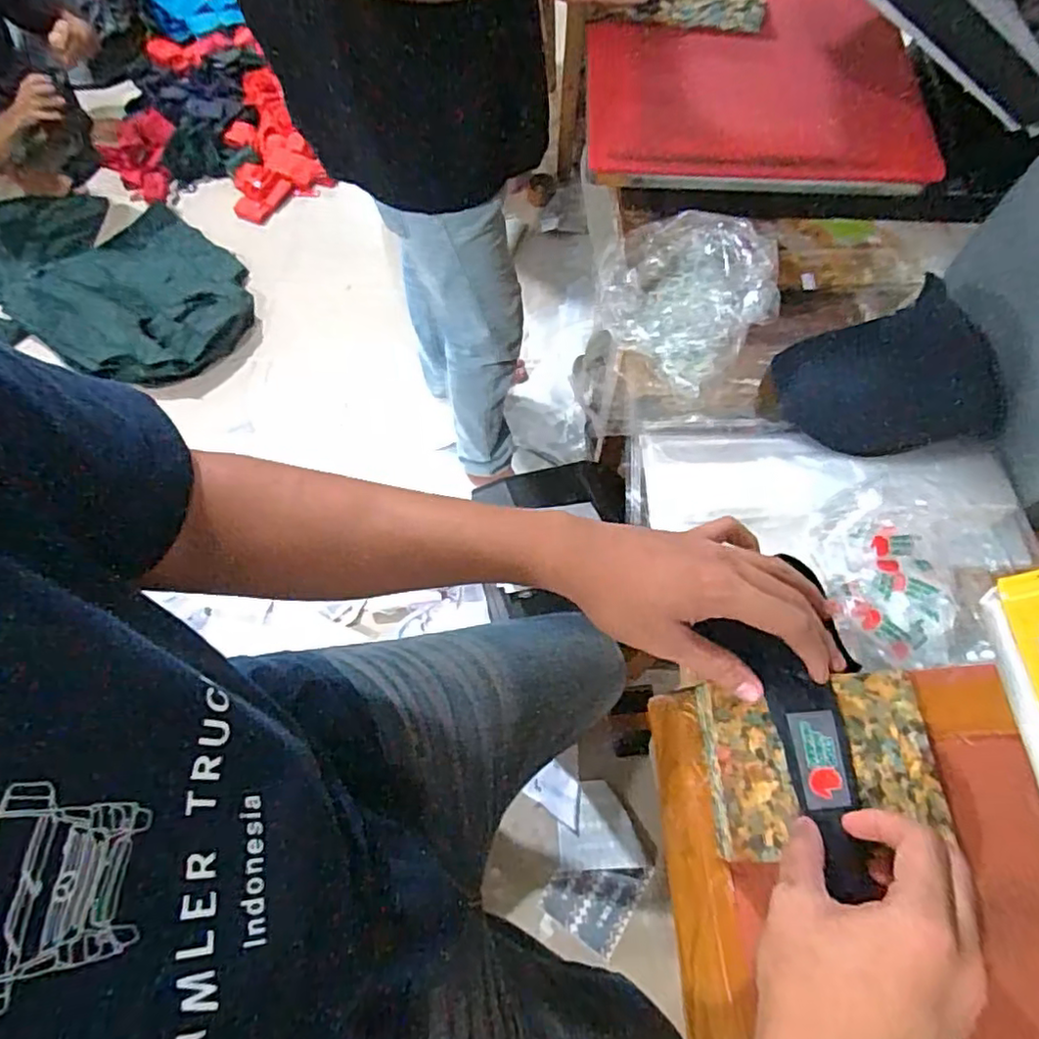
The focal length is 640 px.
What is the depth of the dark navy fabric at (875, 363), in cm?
64.1
